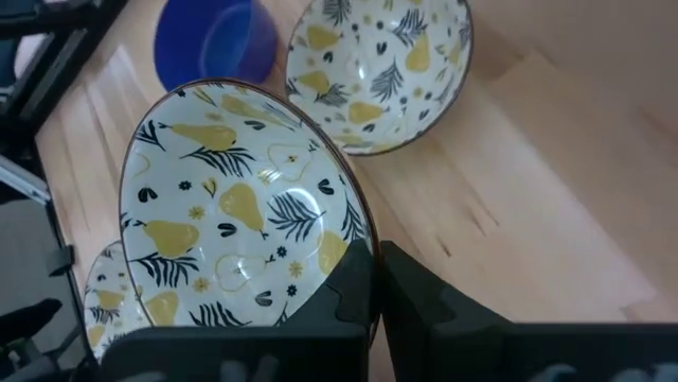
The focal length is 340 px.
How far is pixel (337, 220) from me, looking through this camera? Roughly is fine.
about 14 cm

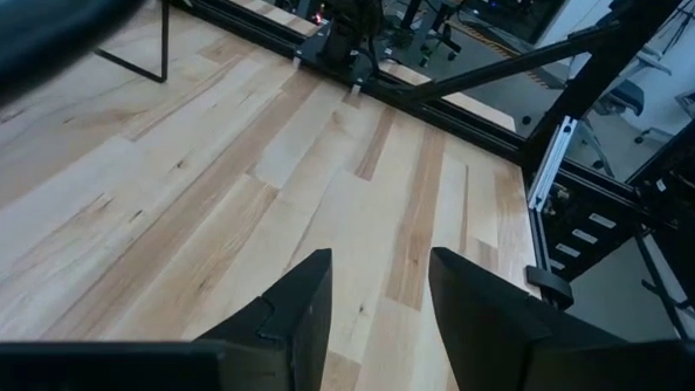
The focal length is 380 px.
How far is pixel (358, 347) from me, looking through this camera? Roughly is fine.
about 32 cm

